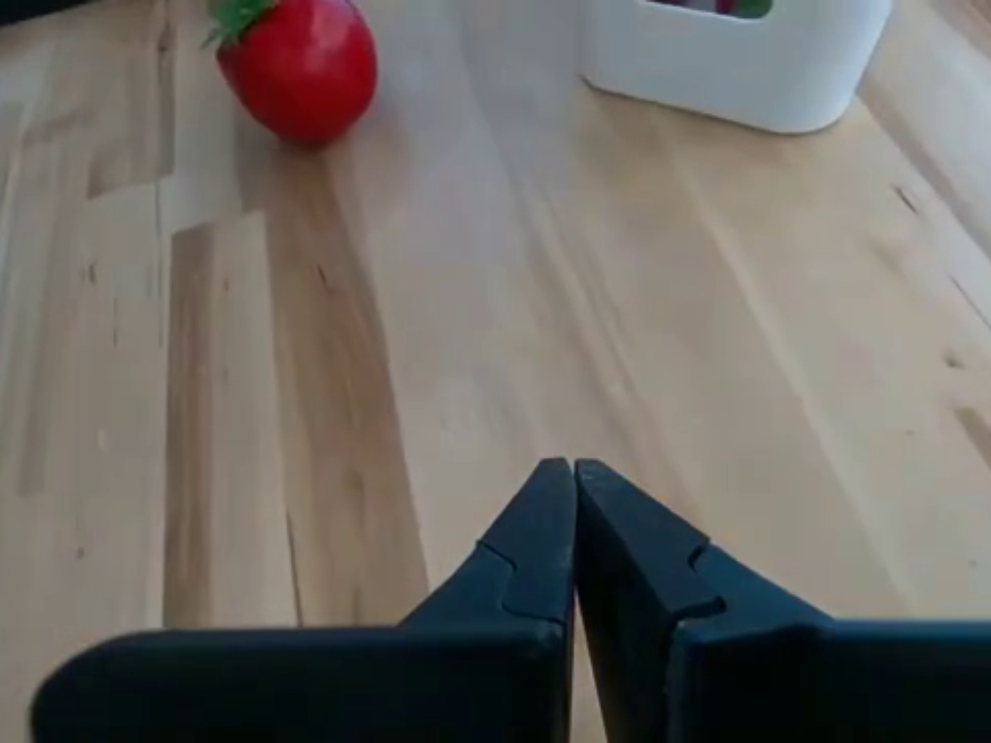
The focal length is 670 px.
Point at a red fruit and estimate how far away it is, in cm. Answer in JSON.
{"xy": [296, 52], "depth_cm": 26.7}
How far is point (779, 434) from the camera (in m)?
0.220
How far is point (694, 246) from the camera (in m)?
0.261
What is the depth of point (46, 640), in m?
0.217
